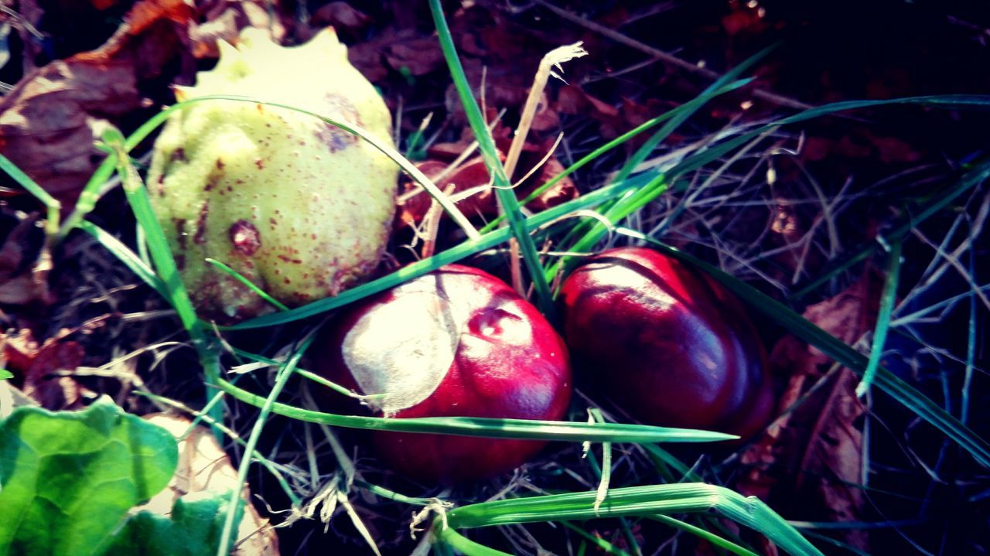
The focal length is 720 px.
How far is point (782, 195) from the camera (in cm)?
12.7
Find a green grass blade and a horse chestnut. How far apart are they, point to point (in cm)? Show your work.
Green grass blade: at (486, 427), depth ≈ 8.6 cm
Horse chestnut: at (451, 368), depth ≈ 9.3 cm
Offset in the image plane ≈ 0.8 cm
Depth offset = 9.3 − 8.6 = 0.7 cm
Total distance = √(offset in the image plane² + depth offset²) = √(0.8² + 0.7²) = 1.1 cm
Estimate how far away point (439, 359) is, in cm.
9.4
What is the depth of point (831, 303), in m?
0.119
